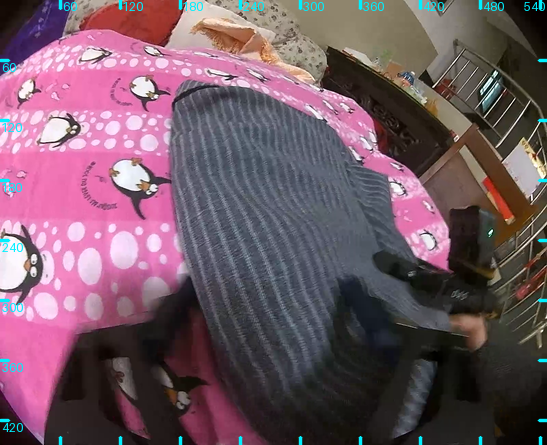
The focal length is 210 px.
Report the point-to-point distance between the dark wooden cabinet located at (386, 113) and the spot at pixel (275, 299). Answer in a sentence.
distance from the dark wooden cabinet located at (386, 113) to the spot at pixel (275, 299) is roughly 105.6 centimeters
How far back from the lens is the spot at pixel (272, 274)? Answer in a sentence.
Looking through the camera, the spot at pixel (272, 274) is about 10.9 centimeters away.
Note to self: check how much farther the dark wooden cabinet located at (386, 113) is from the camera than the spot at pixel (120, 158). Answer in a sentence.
How much farther the dark wooden cabinet located at (386, 113) is than the spot at pixel (120, 158) from the camera: 66.5 centimeters.
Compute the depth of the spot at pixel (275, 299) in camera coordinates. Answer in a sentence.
The spot at pixel (275, 299) sits 10.4 centimeters from the camera.
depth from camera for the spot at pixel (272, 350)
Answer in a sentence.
Along the camera's viewing axis, the spot at pixel (272, 350) is 8.9 centimeters out.
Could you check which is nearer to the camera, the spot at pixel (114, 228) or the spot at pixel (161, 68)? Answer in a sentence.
Measured from the camera, the closer of the spot at pixel (114, 228) and the spot at pixel (161, 68) is the spot at pixel (114, 228).
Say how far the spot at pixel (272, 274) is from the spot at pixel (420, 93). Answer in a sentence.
The segment joining the spot at pixel (272, 274) and the spot at pixel (420, 93) has a length of 158.5 centimeters.
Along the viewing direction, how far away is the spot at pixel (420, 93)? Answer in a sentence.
In this image, the depth of the spot at pixel (420, 93) is roughly 94.1 centimeters.
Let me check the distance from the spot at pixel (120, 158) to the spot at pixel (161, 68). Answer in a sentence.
The vector from the spot at pixel (120, 158) to the spot at pixel (161, 68) has a length of 15.0 centimeters.
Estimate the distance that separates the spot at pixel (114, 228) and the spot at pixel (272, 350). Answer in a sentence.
The distance of the spot at pixel (114, 228) from the spot at pixel (272, 350) is about 11.7 centimeters.
